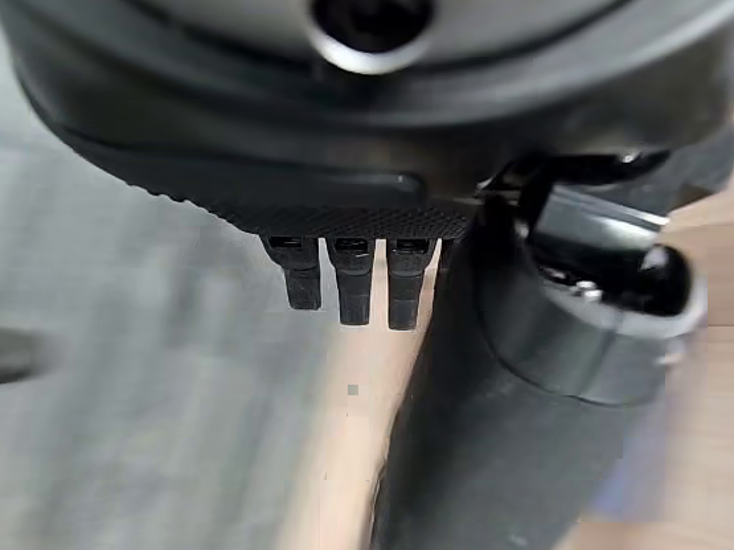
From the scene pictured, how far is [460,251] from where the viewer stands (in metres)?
0.064

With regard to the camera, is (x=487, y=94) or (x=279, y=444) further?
(x=279, y=444)

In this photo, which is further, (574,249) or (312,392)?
(312,392)

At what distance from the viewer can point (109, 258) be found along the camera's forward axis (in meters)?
0.548

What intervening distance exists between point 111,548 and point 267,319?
372 mm

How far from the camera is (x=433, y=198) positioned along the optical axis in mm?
64

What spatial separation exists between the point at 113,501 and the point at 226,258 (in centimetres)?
36.7

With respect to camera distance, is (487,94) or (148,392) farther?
(148,392)

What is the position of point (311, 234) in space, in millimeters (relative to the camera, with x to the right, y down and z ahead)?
(-13, -9, 96)

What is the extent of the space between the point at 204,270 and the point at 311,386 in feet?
0.897

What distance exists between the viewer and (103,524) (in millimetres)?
528

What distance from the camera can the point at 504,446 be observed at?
59mm

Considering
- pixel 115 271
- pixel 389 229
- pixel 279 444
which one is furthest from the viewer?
pixel 279 444

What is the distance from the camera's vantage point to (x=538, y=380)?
0.053 m

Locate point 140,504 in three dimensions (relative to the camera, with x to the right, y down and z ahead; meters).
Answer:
(-0.315, 0.321, 0.553)

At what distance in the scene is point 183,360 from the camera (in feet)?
1.948

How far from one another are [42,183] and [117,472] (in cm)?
38.2

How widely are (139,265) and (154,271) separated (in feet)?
0.063

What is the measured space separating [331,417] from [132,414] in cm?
29.1

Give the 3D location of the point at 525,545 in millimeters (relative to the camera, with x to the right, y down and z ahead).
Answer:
(28, 47, 65)

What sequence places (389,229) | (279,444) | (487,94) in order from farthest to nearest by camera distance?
(279,444) → (389,229) → (487,94)

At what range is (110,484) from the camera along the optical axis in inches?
21.06

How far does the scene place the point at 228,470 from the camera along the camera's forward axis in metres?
0.625
